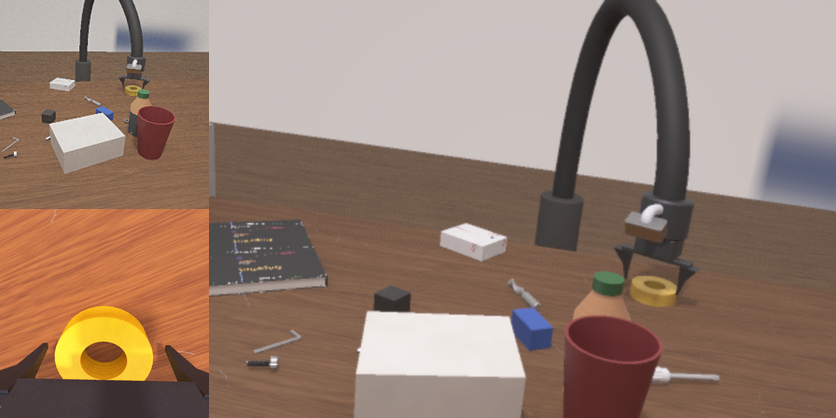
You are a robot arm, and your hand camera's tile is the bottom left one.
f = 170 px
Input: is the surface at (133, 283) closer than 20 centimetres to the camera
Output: yes
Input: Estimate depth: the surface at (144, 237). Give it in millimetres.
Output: The surface at (144, 237) sits about 102 millimetres away.
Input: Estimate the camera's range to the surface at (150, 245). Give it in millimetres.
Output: Roughly 104 millimetres from the viewpoint.
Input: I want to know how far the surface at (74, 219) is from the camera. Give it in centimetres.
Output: I'd estimate 10 centimetres.
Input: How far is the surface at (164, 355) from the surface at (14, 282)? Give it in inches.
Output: 5 inches
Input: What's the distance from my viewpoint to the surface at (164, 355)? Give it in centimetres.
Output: About 14 centimetres.
